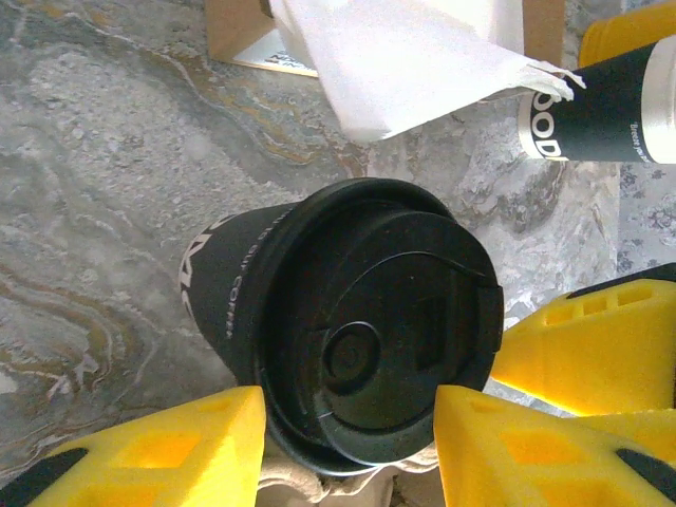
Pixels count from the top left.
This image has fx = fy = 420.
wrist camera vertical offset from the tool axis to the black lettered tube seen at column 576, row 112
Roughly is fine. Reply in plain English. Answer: Offset is 4 cm up.
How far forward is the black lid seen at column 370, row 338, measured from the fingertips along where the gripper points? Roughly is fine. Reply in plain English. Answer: About 2 cm.
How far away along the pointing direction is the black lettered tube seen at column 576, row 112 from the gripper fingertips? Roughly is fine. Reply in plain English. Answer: The black lettered tube seen at column 576, row 112 is 25 cm ahead.
